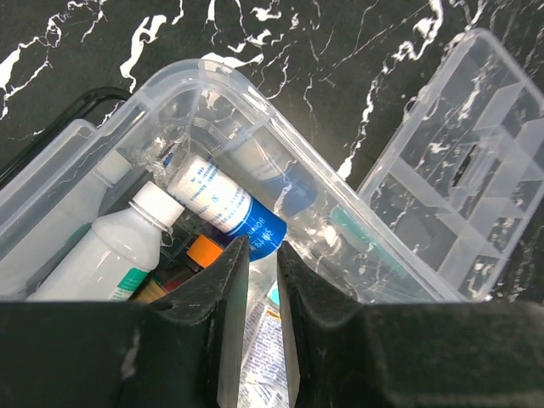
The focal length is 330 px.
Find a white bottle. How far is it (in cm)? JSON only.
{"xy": [222, 200], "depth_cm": 21.1}
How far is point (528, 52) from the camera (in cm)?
33.4
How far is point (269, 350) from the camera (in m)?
0.22
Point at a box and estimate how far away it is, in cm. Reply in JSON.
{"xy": [280, 136], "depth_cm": 13.1}
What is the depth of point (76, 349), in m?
0.03
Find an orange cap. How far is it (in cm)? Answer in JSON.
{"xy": [204, 250], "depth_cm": 21.0}
